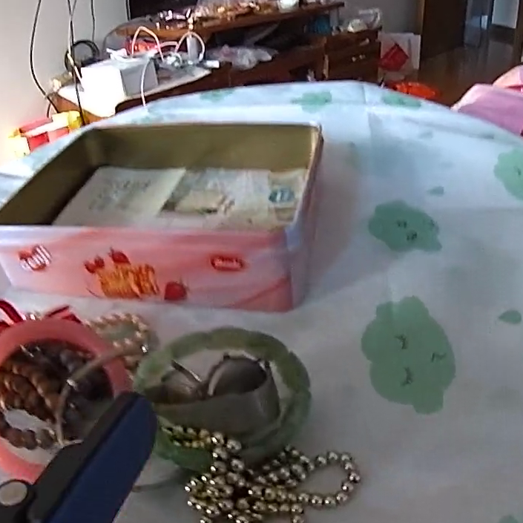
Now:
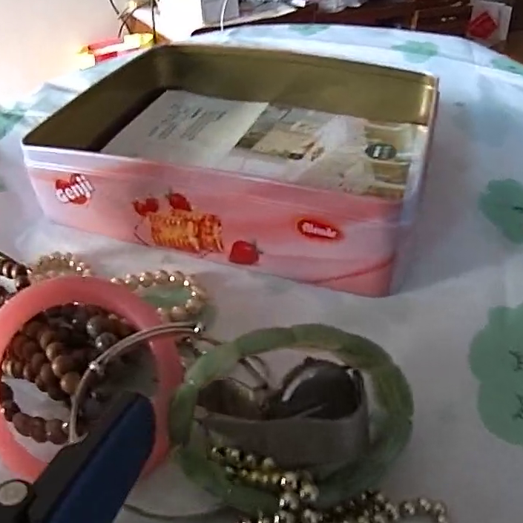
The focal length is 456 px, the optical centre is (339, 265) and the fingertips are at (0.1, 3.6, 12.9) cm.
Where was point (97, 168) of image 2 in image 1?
[51, 238]
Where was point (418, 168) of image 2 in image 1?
[300, 202]
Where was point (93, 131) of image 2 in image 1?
[43, 209]
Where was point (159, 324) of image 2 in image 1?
[114, 350]
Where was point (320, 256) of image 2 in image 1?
[232, 284]
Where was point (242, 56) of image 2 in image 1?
[159, 131]
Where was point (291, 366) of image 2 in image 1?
[213, 363]
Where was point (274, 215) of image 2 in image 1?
[193, 257]
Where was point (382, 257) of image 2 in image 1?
[279, 277]
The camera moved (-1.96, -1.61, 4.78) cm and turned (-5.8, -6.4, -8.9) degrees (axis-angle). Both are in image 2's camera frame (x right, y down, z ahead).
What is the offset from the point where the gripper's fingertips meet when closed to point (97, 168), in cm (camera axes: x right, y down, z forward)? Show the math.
In image 1: (51, 238)
Lens distortion: too large to triangulate
Depth ≈ 17.5 cm
Right of the camera ≈ -10.5 cm
Down from the camera ≈ -4.2 cm
Offset = (right, down, depth) - fingertips = (-10.5, -4.2, 17.5) - (0.1, 3.6, 12.9) = (-10.6, -7.8, 4.6) cm
Between the fingers? no
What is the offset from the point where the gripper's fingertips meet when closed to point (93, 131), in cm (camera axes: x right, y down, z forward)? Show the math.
In image 1: (43, 209)
Lens distortion: too large to triangulate
Depth ≈ 23.7 cm
Right of the camera ≈ -14.9 cm
Down from the camera ≈ -8.0 cm
Offset = (right, down, depth) - fingertips = (-14.9, -8.0, 23.7) - (0.1, 3.6, 12.9) = (-15.0, -11.6, 10.8) cm
Between the fingers? no
